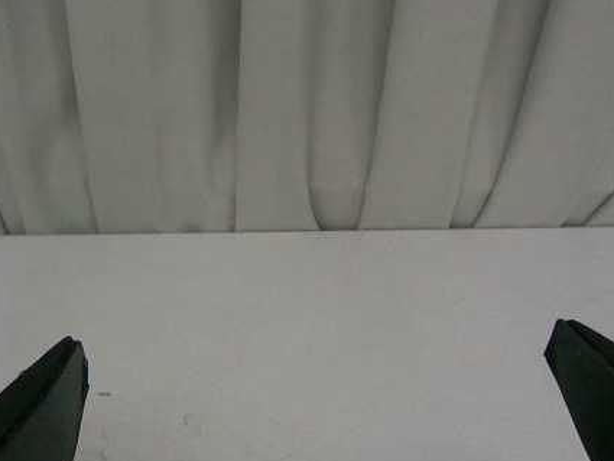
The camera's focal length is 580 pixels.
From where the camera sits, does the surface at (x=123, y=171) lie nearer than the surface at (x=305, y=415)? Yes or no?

no

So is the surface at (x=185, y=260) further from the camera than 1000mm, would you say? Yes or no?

no

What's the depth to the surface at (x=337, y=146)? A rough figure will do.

roughly 565mm

